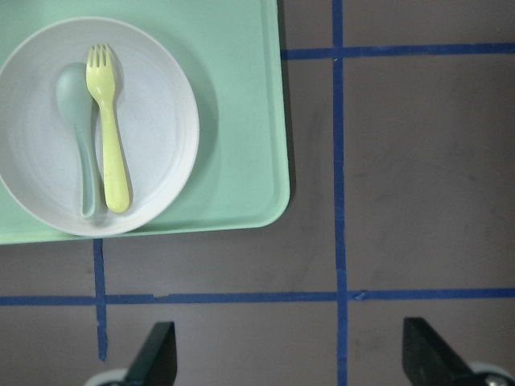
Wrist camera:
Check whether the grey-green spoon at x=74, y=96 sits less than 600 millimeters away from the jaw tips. Yes
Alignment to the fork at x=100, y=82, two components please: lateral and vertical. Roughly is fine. 161 millimeters to the left, 142 millimeters up
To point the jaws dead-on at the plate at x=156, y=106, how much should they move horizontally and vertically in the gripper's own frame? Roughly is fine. 113 millimeters to the left, 121 millimeters up
